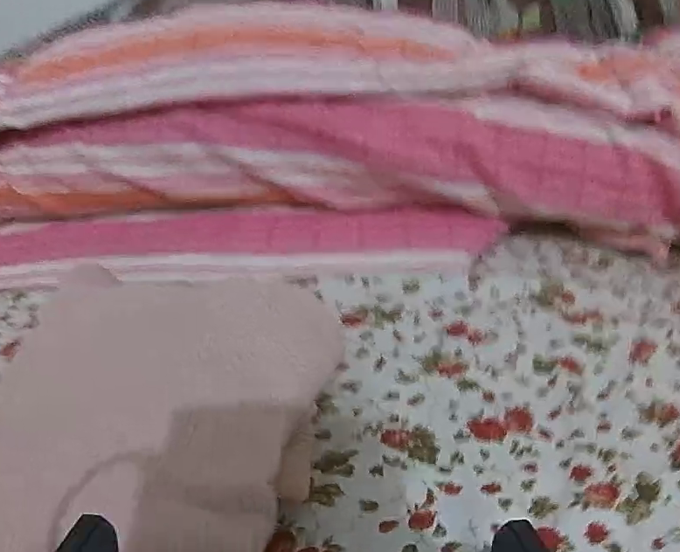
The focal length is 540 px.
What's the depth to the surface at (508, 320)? 393 mm.
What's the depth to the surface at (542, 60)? 470 mm.
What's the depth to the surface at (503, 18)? 536 mm.
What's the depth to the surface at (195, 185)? 507 mm.
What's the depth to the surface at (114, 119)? 488 mm.
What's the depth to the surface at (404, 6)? 534 mm.
